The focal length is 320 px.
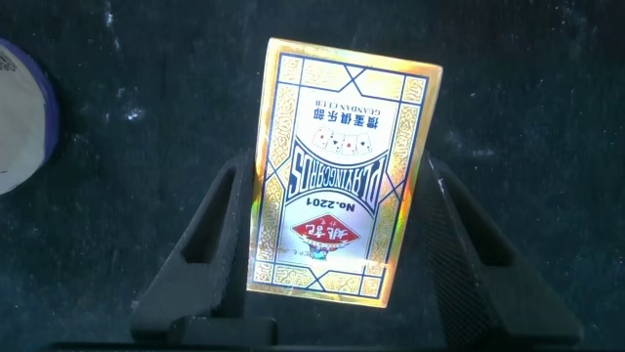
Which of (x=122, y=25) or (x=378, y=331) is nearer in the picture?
(x=122, y=25)

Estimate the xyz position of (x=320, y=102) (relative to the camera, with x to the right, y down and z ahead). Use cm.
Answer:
(0.4, -2.8, 11.5)

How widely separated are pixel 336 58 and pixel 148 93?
0.072 meters

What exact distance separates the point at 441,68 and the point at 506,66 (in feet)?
0.086

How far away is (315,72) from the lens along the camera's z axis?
11.3 cm

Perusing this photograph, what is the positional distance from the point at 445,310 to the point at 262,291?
7.3 cm

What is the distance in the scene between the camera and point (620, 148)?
0.126m

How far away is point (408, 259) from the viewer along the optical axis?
13.9 centimetres

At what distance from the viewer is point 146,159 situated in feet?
0.416

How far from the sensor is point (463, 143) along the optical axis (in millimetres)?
126

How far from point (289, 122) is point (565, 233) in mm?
127

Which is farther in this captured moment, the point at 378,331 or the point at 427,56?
the point at 378,331

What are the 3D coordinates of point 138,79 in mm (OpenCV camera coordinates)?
(-65, -38, 119)

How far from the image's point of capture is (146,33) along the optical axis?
0.115 meters

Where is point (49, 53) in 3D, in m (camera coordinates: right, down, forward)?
(-0.097, -0.047, 0.117)

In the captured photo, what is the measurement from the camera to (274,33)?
11.6 centimetres

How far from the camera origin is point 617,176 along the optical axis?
0.424 feet

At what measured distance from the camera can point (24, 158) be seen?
0.112 metres

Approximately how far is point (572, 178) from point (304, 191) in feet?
0.364

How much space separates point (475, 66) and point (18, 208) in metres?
0.193
